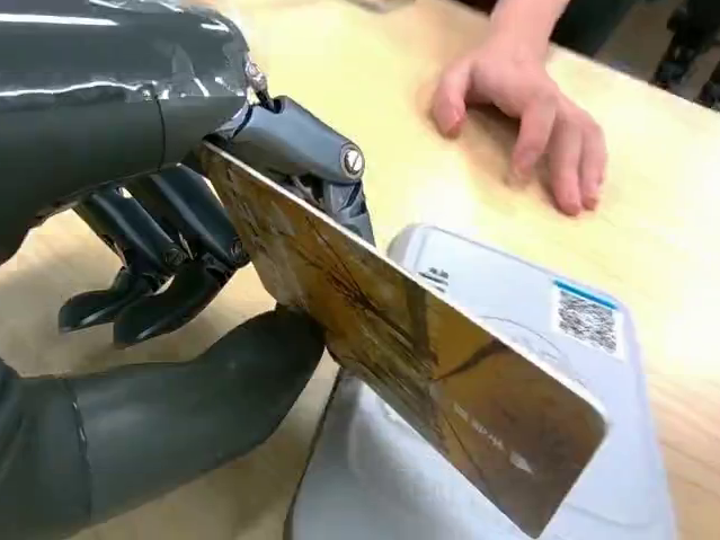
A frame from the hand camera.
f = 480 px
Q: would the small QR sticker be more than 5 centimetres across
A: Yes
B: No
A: B
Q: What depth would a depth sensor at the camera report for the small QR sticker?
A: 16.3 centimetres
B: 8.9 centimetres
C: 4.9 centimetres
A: A
